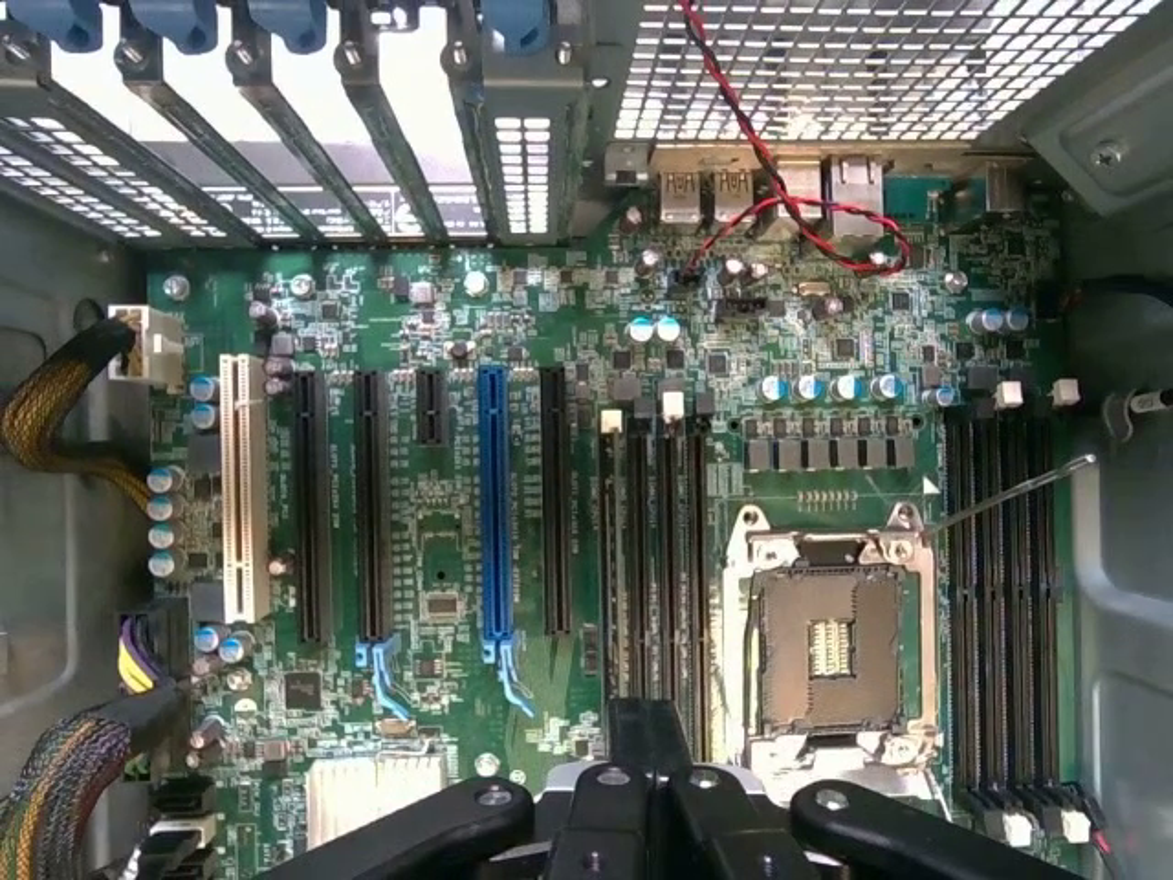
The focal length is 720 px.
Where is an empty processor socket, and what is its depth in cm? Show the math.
Pixel: (827, 642)
Opposite edges: (829, 571), (829, 732)
Span in pixels = 732 − 571 = 161 px
Physical span ≈ 5.7 cm
Distance = focal length × physical span / span in pixels = 720 × 5.7 / 161 = 25.5 cm
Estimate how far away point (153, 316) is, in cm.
22.1
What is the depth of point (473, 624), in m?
0.247
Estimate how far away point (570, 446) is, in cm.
24.9
